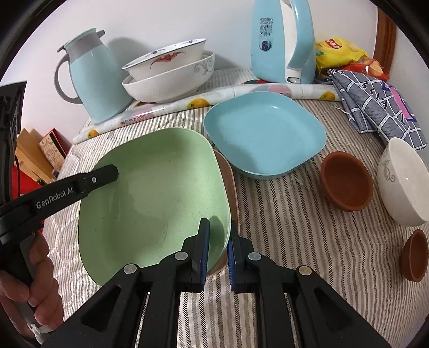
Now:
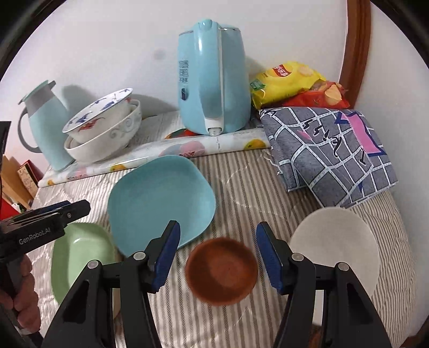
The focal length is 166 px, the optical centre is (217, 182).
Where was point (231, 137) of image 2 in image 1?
[311, 86]
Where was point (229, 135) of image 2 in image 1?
[308, 84]
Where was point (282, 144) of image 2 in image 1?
[354, 95]
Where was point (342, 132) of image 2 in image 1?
[387, 97]
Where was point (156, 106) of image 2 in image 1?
[217, 62]
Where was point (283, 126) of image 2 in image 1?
[352, 81]
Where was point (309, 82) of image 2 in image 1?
[357, 56]
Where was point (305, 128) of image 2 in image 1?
[364, 88]
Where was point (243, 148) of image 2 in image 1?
[319, 98]
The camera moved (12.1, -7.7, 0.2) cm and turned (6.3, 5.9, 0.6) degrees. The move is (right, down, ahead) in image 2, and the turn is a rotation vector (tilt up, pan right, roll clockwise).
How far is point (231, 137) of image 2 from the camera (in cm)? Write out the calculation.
Same point in image 1: (311, 86)
Lens distortion: too large to triangulate
Depth by eye ≈ 26.2 cm
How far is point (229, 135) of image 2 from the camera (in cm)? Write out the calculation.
Same point in image 1: (308, 84)
Lens distortion: too large to triangulate
Depth by eye ≈ 26.5 cm
